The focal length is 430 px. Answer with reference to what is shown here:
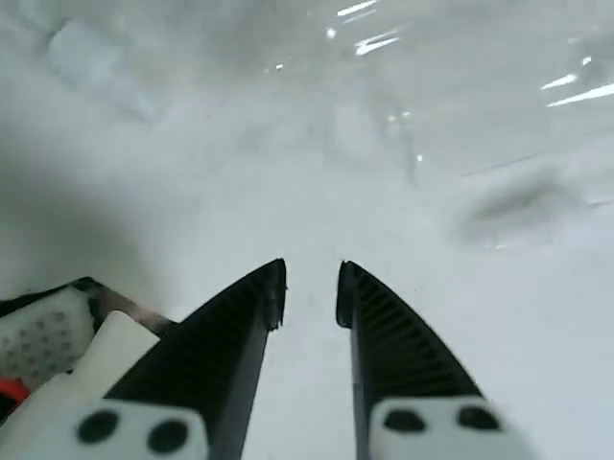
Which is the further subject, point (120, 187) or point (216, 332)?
point (120, 187)

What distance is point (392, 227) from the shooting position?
20.8 cm

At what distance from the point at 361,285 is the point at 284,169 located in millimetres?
87

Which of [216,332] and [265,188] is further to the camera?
[265,188]

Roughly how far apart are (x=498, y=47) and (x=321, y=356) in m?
0.17

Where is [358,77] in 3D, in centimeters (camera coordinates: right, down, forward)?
(1.8, -6.5, 18.4)

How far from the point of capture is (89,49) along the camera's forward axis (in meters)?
0.18

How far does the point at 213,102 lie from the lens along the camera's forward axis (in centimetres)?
18.6

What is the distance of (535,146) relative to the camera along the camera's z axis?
197 mm

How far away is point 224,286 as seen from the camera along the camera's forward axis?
0.711ft

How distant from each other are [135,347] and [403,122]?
0.548 feet

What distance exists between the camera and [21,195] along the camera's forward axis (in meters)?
0.20

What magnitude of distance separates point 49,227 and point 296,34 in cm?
14.6

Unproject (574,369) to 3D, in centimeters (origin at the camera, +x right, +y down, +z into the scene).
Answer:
(14.4, 7.8, 24.2)

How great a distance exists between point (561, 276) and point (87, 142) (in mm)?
236

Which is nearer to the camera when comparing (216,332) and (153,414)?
(153,414)

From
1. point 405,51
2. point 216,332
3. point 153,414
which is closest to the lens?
point 153,414

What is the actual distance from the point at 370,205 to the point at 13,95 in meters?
0.16

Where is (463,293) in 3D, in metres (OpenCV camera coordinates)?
(0.076, 0.033, 0.222)

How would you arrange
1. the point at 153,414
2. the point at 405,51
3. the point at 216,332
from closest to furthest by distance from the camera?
the point at 153,414, the point at 216,332, the point at 405,51

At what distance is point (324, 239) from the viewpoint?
20.9 cm

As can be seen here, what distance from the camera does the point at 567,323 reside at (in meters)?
0.23

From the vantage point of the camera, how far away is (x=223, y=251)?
21.0 centimetres
